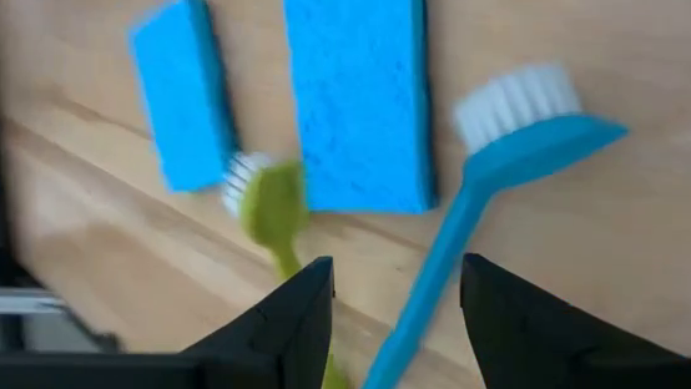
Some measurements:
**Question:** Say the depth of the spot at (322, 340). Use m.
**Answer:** Roughly 0.087m from the viewpoint.

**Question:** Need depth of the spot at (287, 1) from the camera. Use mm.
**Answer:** It's 174mm away.

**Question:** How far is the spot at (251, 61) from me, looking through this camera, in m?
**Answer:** It's roughly 0.215m from the lens.

